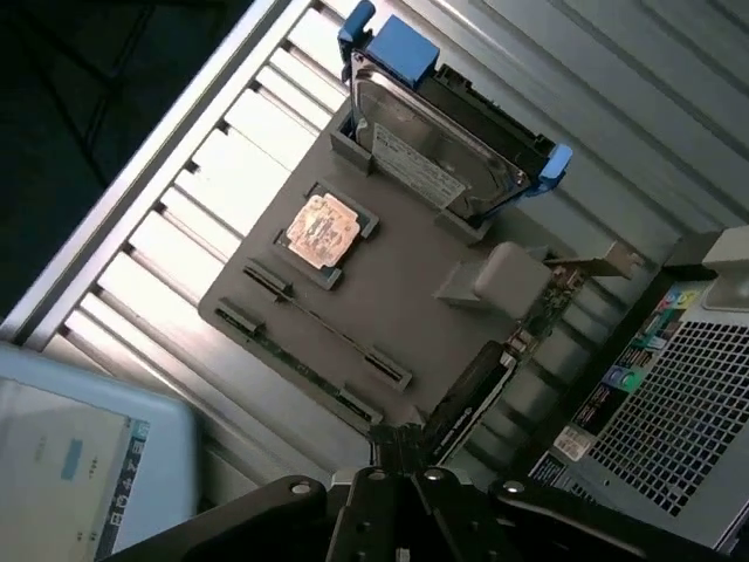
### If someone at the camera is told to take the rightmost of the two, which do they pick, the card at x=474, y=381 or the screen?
the card

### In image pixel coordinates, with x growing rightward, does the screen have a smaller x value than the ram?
yes

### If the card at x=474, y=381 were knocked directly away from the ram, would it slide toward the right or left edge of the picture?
right

